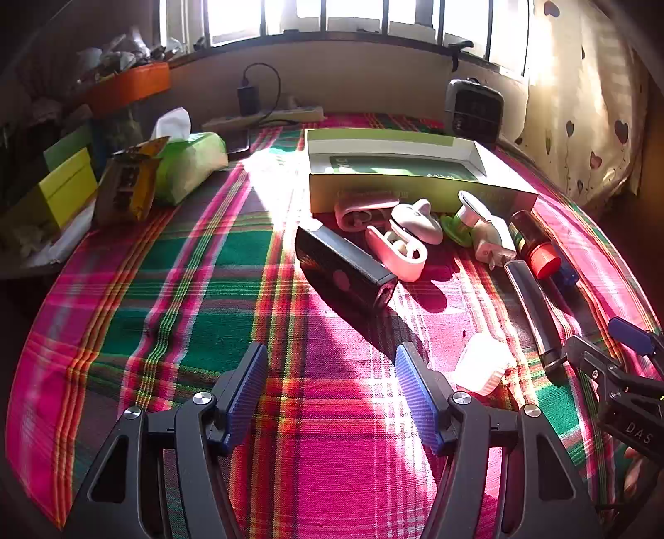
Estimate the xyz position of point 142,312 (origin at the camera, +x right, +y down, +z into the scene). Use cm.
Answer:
(-12.6, 2.0, 13.6)

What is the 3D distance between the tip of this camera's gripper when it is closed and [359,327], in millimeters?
19

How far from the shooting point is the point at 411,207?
0.171 metres

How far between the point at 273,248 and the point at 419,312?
0.106 meters

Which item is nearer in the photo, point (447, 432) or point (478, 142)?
point (447, 432)

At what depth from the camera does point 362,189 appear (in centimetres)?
18.5

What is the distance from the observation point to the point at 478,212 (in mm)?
153

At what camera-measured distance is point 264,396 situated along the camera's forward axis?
0.107 meters

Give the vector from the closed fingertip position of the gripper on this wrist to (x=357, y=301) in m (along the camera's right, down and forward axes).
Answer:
(0.014, -0.025, 0.003)

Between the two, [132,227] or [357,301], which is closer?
[357,301]

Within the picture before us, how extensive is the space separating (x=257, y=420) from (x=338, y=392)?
0.128 ft

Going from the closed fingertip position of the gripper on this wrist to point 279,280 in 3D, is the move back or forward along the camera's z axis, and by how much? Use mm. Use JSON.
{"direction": "forward", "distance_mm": 25}

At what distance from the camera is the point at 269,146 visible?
0.324m

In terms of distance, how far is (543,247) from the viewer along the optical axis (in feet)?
0.477

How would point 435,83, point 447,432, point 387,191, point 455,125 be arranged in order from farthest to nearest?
point 435,83
point 455,125
point 387,191
point 447,432

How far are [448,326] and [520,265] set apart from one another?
0.230ft

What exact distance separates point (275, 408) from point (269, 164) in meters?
0.267

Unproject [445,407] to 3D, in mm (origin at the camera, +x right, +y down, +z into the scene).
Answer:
(37, 40, 69)

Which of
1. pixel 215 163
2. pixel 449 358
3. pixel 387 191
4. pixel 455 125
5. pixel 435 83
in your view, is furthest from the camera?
pixel 435 83

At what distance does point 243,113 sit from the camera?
419 millimetres

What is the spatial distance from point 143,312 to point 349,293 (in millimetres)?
135

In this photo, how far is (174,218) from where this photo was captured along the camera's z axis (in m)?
0.209

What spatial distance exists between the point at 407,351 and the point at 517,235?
15.3cm

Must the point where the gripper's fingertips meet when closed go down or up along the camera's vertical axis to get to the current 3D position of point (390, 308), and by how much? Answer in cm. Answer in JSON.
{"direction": "up", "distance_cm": 2.0}

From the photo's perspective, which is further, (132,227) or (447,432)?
(132,227)

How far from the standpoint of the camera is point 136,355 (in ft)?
0.377

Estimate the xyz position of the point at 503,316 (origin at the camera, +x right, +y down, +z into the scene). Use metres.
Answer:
(0.110, 0.022, 0.136)
